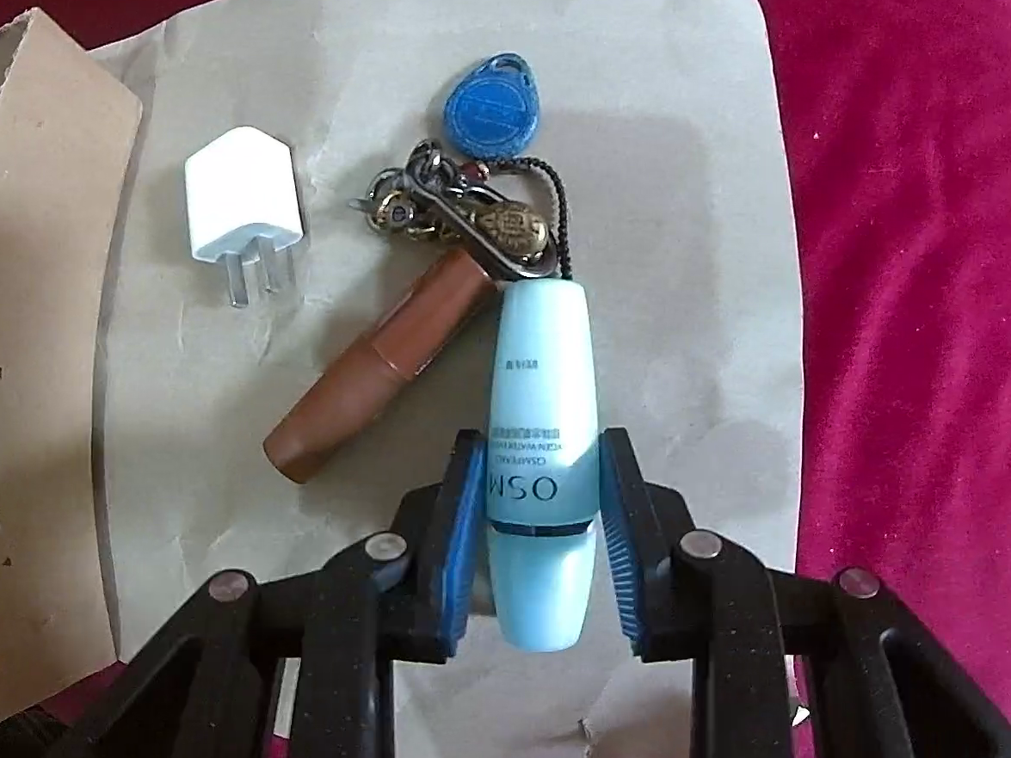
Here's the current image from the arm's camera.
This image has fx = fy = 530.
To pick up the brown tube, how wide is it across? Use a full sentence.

For the brown tube, the width is 0.017 m.

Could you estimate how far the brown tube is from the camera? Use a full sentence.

Measured from the camera, the brown tube is 0.120 m away.

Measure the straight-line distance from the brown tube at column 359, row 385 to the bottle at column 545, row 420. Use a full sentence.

The Euclidean distance from the brown tube at column 359, row 385 to the bottle at column 545, row 420 measures 0.046 m.

